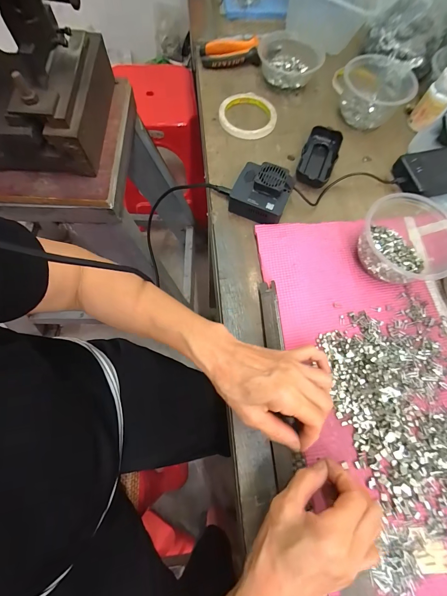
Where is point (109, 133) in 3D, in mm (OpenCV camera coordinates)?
(-202, -293, 488)

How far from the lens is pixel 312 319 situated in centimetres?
34.5

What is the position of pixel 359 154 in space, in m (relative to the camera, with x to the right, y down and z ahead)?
(0.227, -0.239, 0.457)

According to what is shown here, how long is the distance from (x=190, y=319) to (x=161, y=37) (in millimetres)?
1372

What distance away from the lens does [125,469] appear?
492 mm

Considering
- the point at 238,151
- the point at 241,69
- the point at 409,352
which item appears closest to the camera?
the point at 409,352

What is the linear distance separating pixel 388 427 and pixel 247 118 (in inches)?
19.24

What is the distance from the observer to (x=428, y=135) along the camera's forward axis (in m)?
0.467

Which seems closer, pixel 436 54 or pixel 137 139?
pixel 436 54

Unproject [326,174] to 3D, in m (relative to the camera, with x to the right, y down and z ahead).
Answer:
(0.158, -0.190, 0.423)

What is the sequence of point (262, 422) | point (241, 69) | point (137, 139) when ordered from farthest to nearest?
point (137, 139), point (241, 69), point (262, 422)

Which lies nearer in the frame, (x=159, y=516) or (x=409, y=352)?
(x=409, y=352)

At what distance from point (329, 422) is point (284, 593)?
5.86 inches

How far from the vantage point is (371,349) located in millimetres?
326

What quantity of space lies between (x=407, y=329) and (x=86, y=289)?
387 millimetres

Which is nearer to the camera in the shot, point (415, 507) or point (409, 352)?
point (415, 507)

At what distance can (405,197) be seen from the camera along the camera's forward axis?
1.129ft

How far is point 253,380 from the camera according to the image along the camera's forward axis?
0.251 metres

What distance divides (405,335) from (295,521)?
0.245 m

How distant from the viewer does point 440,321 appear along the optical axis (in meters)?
0.350

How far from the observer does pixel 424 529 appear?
0.899 ft

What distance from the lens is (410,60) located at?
487 millimetres

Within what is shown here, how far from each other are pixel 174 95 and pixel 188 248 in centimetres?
47.5
